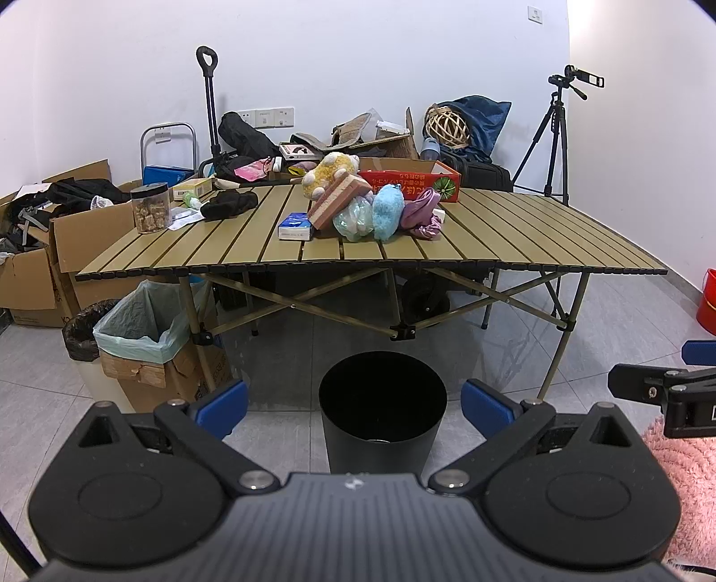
Q: Please, the length of the fluffy blue plush toy?
A) 175 mm
B) 358 mm
C) 86 mm
D) 731 mm
A: C) 86 mm
